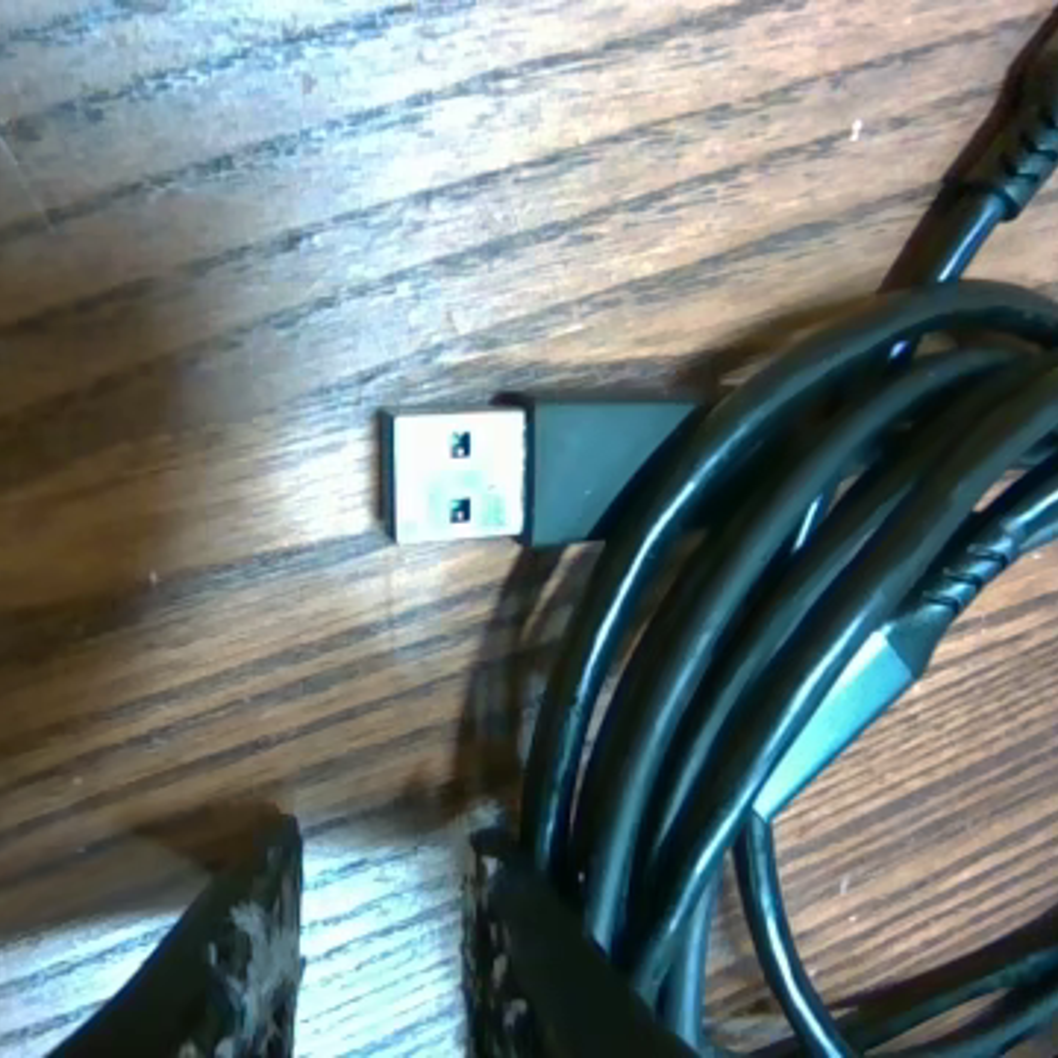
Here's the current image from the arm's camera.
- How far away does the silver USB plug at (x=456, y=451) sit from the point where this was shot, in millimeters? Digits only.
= 90
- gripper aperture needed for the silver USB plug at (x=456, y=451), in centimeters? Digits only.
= 1.4
